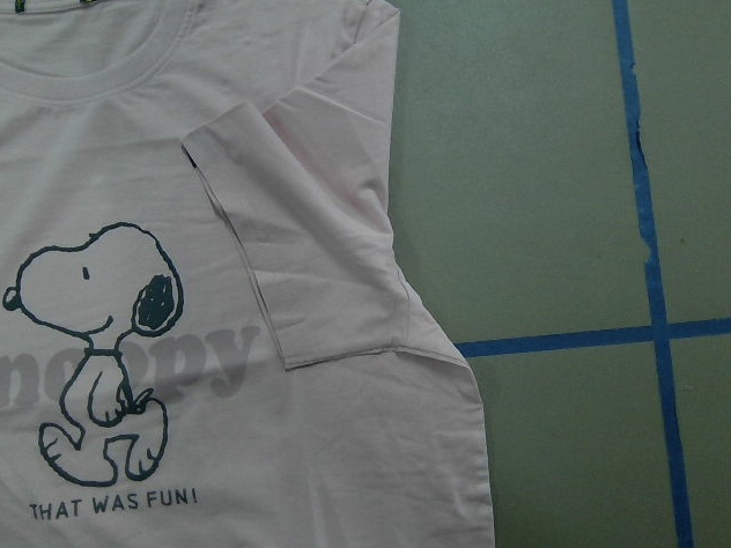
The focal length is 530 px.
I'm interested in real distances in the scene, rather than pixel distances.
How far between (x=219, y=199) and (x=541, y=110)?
0.22m

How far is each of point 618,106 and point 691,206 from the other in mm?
80

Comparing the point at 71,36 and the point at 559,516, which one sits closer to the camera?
the point at 559,516

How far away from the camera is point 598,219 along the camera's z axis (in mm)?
348

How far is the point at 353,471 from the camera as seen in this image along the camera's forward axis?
34.3 centimetres

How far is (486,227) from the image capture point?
35.1cm

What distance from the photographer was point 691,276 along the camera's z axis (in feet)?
1.12

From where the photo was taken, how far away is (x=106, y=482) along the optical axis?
0.35 meters

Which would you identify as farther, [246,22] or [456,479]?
[246,22]

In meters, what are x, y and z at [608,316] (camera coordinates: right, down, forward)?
(0.157, 0.027, 0.343)

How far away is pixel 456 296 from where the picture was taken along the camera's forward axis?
34.9 centimetres

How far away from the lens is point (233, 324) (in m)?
0.35

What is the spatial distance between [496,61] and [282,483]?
312 millimetres

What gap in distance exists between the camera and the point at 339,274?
34.9 cm

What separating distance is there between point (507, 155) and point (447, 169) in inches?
1.60

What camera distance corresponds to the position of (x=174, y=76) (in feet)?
1.20

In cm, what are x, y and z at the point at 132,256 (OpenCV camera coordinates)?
(-15.6, -1.2, 35.9)

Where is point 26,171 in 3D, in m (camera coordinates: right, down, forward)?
(-0.232, -0.070, 0.366)

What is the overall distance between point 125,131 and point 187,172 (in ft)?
0.17

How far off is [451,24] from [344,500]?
32.2 cm

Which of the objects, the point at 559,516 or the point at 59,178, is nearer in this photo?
the point at 559,516
